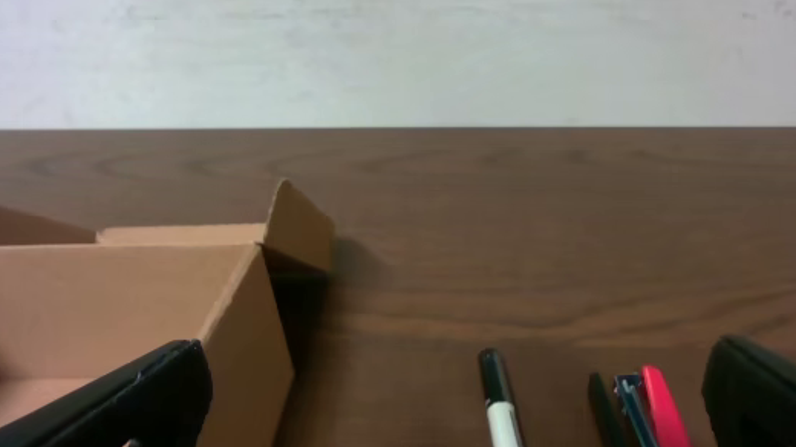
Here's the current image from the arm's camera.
**Question:** how far sideways is the pen at pixel (501, 411) from the tool tip
**Answer:** 3.0 centimetres to the right or so.

**Question:** Report the distance the pen at pixel (501, 411) lies ahead of the fingertips along the gripper's heading.
**Answer:** 12.2 centimetres from the fingertips.

**Question:** wrist view, how much up or down to line the jaws with the pen at pixel (501, 411)?
**Answer:** Estimate: 14.4 centimetres down.

